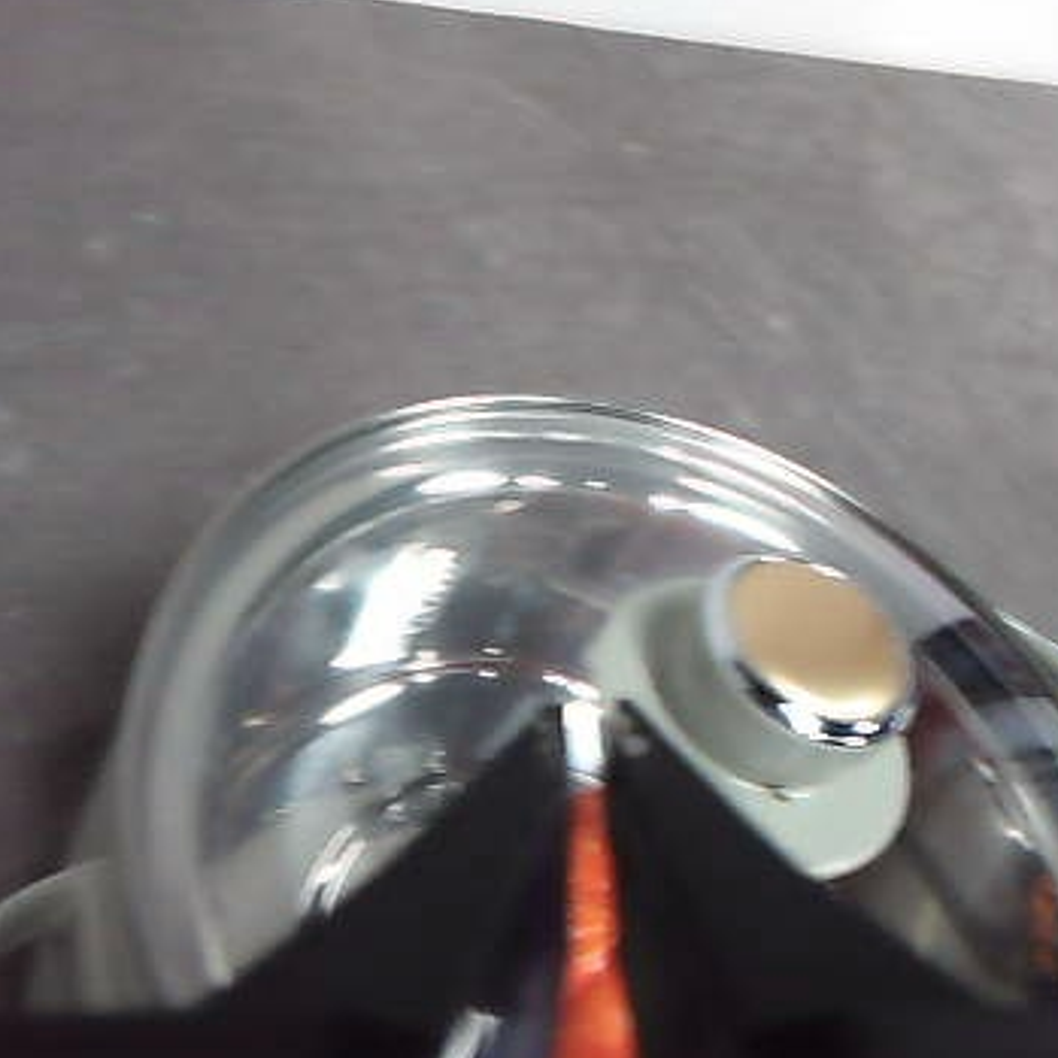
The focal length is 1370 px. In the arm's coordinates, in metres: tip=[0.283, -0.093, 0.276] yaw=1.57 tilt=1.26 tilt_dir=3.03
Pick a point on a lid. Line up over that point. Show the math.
Lid: at (462, 565)
Where the gripper would land: below the picture
Gap right in the picture ≈ 0.016 m
Gap up in the picture ≈ 0.172 m
Picture right, in the arm's axes = (cos(yaw), sin(yaw)) = (cos(1.57), sin(1.57)) = (0.001, 1.000)
Picture up, in the arm's axes = (-sin(yaw), cos(yaw)) = (-1.000, 0.001)
Move = gap right · picture right + gap up · picture up = 0.016 · (0.001, 1.000) + 0.172 · (-1.000, 0.001) = (-0.172, 0.016) m
New position = tip + move = (0.283, -0.093) + (-0.172, 0.016) = (0.111, -0.077) m
Length of the move = √((-0.172)² + 0.016²) = 0.173 m
Lined up before the move (within 0.02 m)? 0.173 ≥ 0.02, so no
